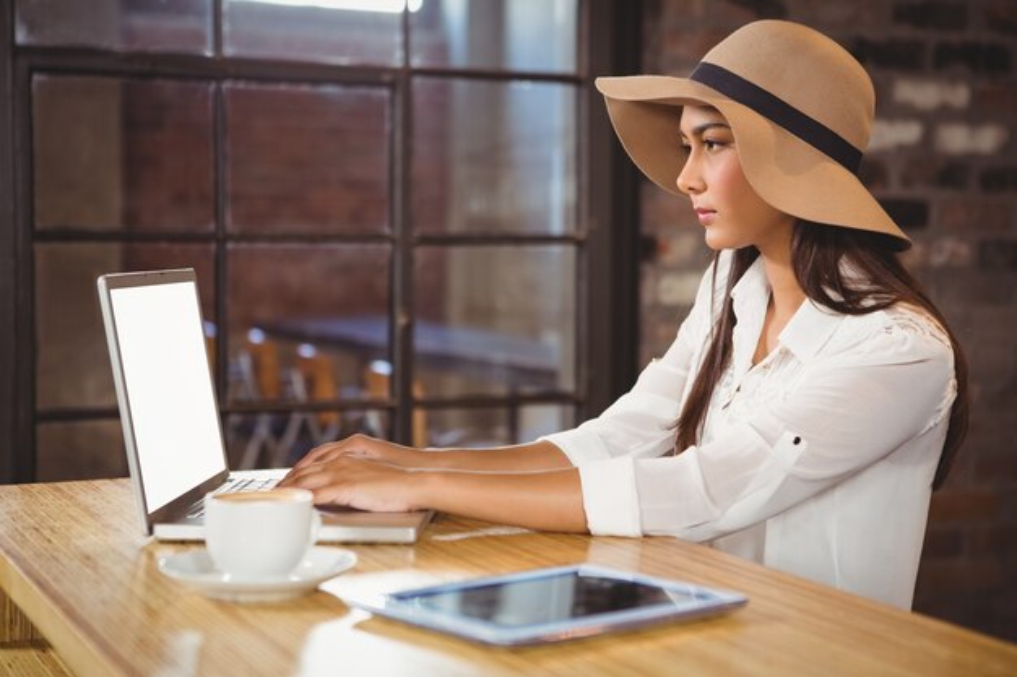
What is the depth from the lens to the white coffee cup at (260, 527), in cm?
184.2
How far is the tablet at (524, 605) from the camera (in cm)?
179.4
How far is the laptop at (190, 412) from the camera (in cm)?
214.0
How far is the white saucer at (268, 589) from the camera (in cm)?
184.3
